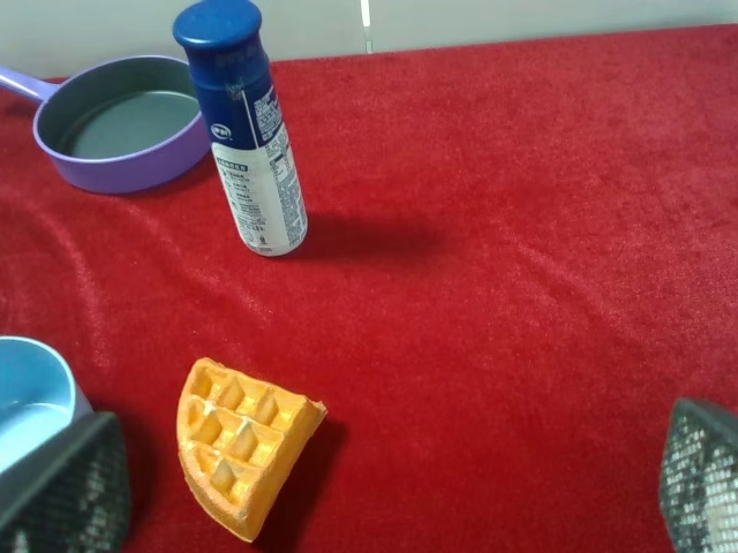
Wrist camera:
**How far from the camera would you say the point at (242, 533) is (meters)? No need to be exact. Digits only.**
0.35

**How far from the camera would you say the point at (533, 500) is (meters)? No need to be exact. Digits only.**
0.37

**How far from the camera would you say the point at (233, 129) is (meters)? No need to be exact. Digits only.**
0.41

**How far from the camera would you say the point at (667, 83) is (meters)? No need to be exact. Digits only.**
0.59

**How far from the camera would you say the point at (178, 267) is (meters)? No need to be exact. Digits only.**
0.50

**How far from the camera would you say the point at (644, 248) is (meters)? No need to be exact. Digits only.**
0.48

